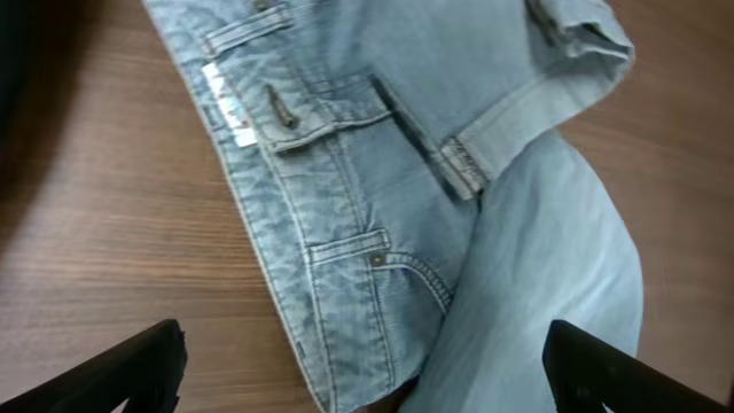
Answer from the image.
Input: Teleop check — nudging the hand 4 inches forward, would it still be short of the jeans at [379, 102]? (yes/no)
Output: yes
Input: Is the closest approach of the TCP's axis to the jeans at [379, 102] within 0.5 inches? (yes/no)
Output: no
